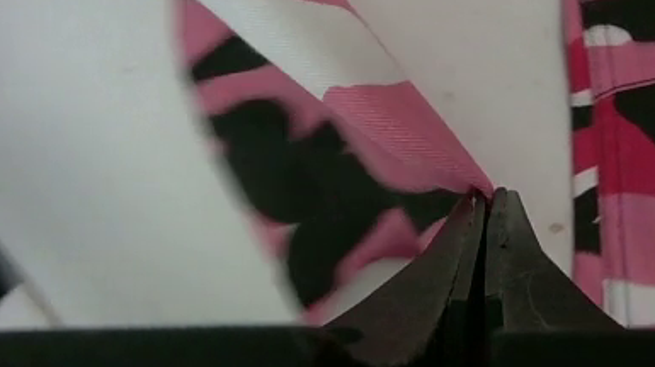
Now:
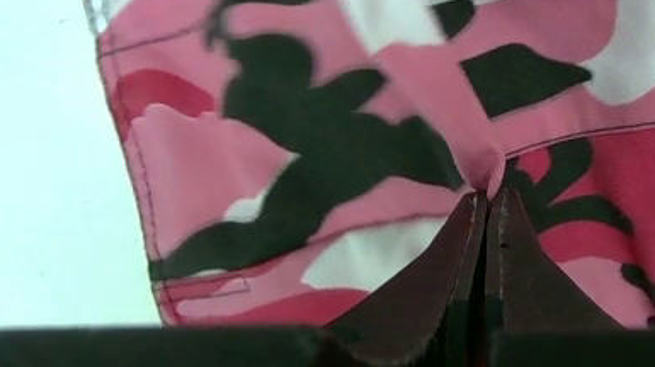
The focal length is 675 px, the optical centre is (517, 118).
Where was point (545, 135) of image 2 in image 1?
out of view
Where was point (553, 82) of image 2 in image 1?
out of view
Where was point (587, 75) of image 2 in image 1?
out of view
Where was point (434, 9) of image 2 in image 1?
out of view
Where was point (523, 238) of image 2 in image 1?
on the gripper
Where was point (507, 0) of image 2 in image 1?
out of view
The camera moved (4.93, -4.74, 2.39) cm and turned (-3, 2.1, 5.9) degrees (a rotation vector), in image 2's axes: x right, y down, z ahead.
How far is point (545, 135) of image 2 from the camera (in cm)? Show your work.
Same point in image 1: out of view, so can't triangulate
Depth by eye ≈ 22.5 cm
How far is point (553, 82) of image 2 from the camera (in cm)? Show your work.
Same point in image 1: out of view, so can't triangulate
Depth by eye ≈ 22.3 cm
